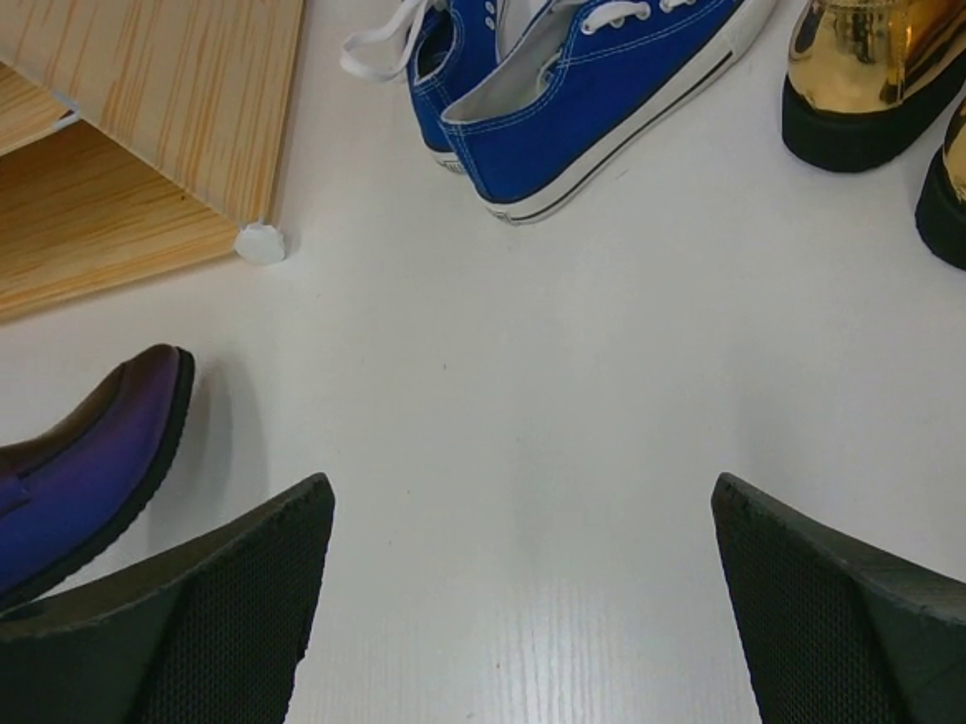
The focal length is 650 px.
Query: Moving a pointer rightward across the image, is the purple shoe reached after the blue sneaker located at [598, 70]?
Result: no
Query: Were the photo reflected across its vertical midline, where would the purple shoe end up, left or right?
Result: right
Query: Coming at the blue sneaker from the side nearest the gripper: is that from the right or left in the image?
Result: left
